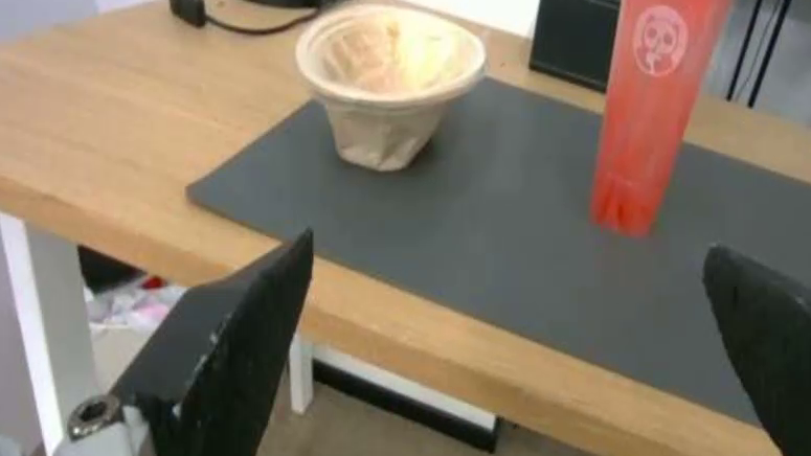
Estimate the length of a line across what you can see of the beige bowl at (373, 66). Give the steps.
Actual size ≈ 14.2 cm
Edge pixels: (318, 20), (439, 122)
Size in the image = sqrt((439 - 318)^2 + (122 - 20)^2) = 158 px
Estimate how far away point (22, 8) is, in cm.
91.0
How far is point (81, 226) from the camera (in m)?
0.340
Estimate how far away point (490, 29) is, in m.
0.871
